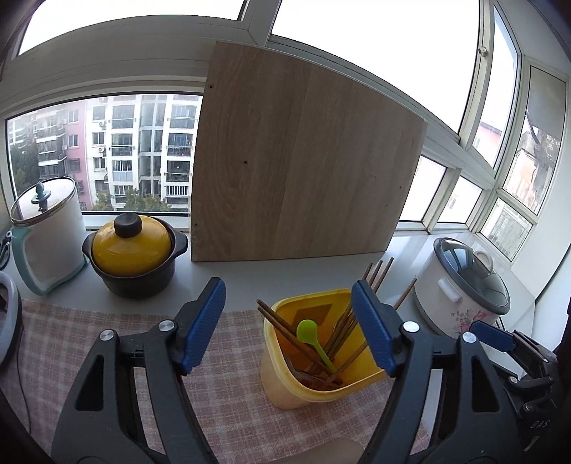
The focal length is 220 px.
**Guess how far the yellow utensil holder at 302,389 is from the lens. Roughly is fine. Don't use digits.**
fourteen centimetres

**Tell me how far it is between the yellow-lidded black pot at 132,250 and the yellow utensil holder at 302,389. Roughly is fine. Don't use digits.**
twenty-nine centimetres

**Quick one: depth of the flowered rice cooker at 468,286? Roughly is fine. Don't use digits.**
thirty centimetres

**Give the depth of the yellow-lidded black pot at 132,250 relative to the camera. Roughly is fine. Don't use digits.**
twenty-seven centimetres

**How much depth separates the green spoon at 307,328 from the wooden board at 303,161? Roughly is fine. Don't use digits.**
twenty centimetres

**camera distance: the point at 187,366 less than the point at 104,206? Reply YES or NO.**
YES

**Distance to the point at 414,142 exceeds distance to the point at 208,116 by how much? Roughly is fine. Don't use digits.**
eighteen centimetres

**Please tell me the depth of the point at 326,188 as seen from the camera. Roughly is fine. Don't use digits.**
forty-five centimetres

